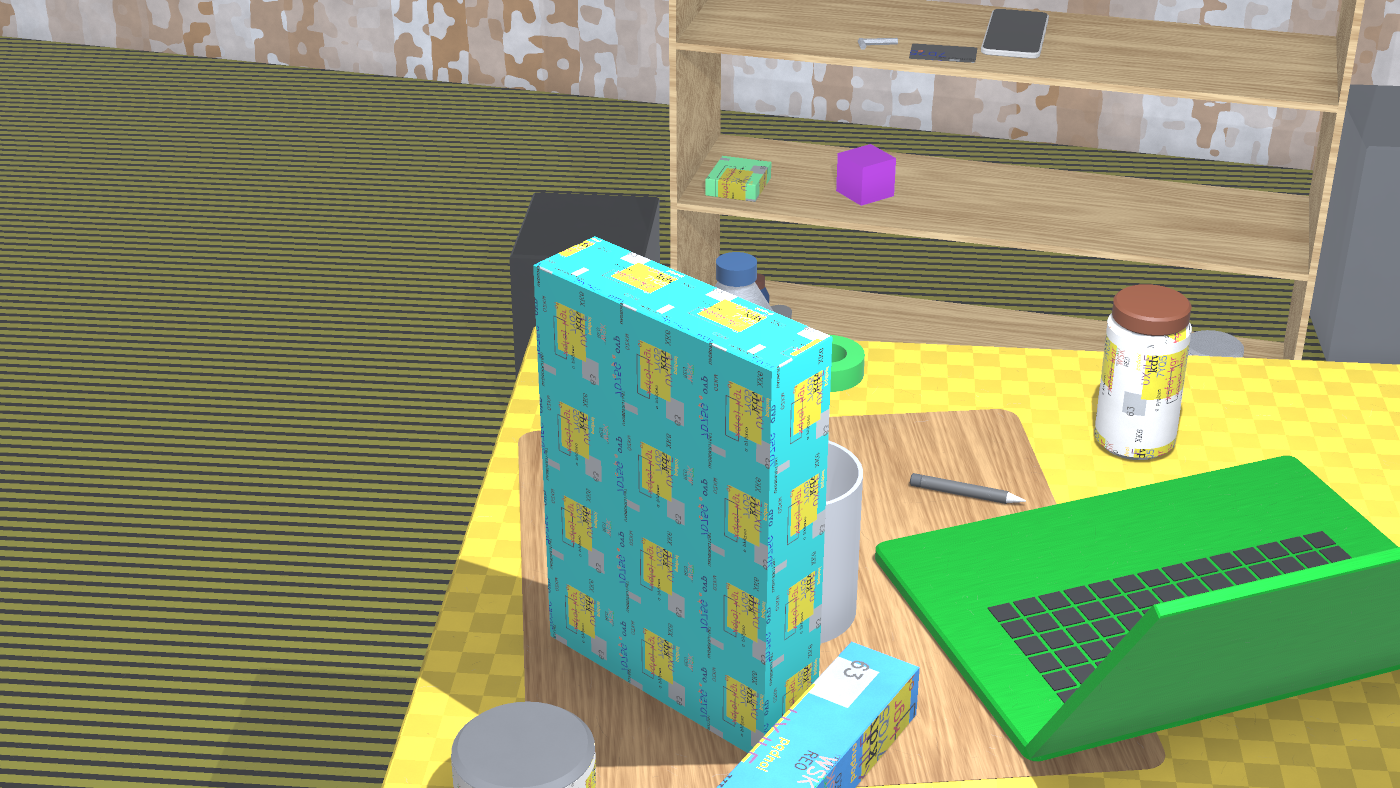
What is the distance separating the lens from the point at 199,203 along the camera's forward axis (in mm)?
3900

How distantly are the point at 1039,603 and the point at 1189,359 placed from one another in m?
0.394

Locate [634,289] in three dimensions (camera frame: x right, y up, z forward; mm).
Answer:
(-38, 61, 1168)

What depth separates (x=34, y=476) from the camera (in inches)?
120.83

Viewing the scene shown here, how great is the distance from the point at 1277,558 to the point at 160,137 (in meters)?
3.230

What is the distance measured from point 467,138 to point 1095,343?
1691mm

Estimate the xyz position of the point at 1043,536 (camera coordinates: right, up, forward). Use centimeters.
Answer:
(24.1, -10.0, 141.7)

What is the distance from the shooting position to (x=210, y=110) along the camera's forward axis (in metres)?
4.296

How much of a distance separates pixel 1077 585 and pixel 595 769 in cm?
37.1

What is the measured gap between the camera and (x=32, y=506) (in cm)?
299.9

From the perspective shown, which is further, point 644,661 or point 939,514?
point 939,514

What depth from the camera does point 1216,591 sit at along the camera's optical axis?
41.57 inches

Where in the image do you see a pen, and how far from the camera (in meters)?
(963,489), 1.477 meters

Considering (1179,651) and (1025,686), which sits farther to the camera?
(1025,686)

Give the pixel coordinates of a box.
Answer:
(682, 485)

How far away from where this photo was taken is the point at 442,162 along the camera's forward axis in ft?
13.342

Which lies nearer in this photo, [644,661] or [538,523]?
[644,661]

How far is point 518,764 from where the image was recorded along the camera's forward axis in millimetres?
1176

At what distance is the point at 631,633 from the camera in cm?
127.2
